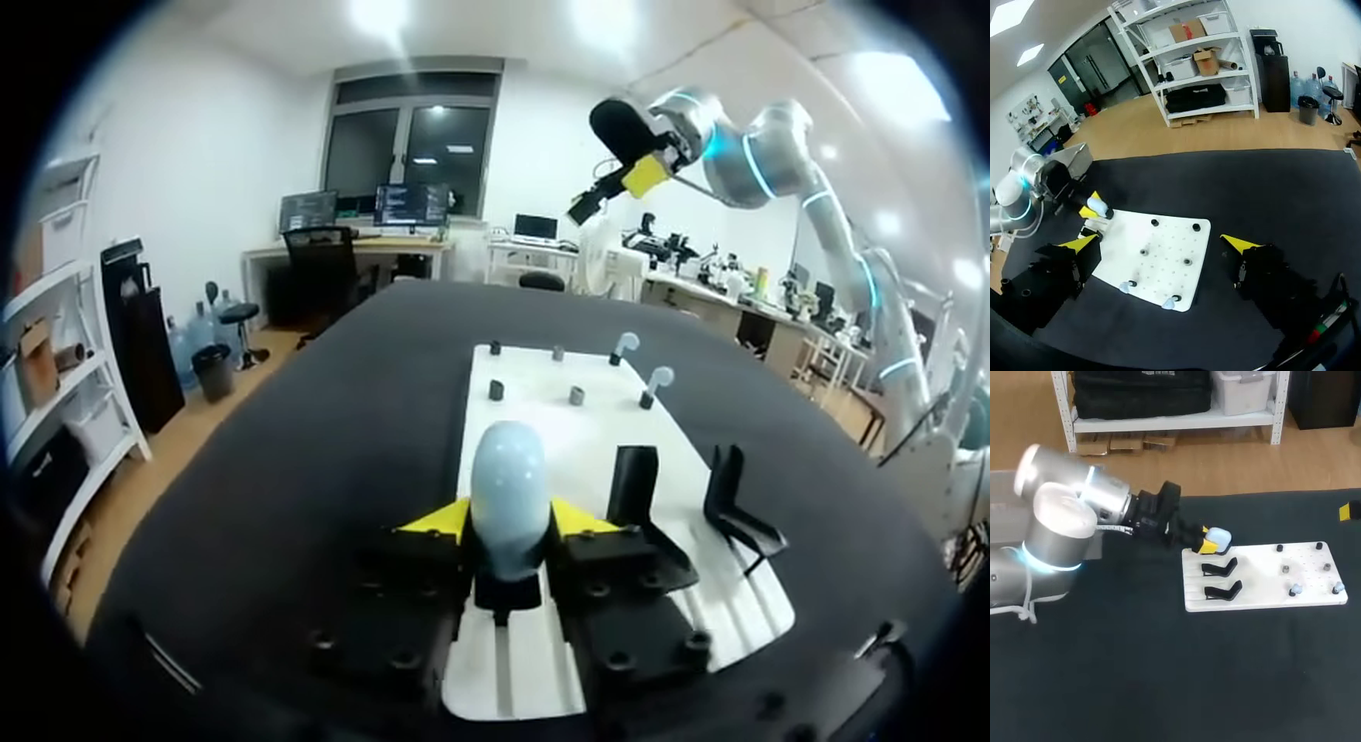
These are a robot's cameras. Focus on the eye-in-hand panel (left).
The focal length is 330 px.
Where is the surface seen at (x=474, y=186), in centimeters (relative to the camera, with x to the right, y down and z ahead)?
(-29.5, -160.5, 238.0)

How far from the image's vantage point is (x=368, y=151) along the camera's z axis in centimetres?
218.1

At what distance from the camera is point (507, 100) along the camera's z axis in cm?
196.1

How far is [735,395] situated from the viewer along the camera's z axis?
0.302 meters

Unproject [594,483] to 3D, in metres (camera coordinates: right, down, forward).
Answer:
(0.046, 0.057, 0.165)

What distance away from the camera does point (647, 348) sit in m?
0.400

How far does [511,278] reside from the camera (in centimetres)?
215.8

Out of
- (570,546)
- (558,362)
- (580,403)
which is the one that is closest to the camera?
(570,546)

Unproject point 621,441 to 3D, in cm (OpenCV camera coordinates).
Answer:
(7.4, 4.2, 20.2)

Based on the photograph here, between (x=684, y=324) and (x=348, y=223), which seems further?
(x=348, y=223)

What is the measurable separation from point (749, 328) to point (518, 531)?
206.0 centimetres

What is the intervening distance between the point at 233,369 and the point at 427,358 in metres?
2.042

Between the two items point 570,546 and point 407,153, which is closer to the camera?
point 570,546

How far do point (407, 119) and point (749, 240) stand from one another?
3.342 meters

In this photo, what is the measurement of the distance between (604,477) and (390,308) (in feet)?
1.247

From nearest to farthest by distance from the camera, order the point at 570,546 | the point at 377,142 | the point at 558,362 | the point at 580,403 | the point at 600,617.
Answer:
1. the point at 600,617
2. the point at 570,546
3. the point at 580,403
4. the point at 558,362
5. the point at 377,142

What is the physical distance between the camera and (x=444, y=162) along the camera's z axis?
7.494 feet

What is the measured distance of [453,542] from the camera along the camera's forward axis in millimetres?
79

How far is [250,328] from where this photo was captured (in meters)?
1.906

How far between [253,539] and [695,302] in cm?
162.7

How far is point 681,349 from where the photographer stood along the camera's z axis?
420 millimetres

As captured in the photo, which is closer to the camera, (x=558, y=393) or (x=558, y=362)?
(x=558, y=393)

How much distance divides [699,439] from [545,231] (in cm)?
234.7
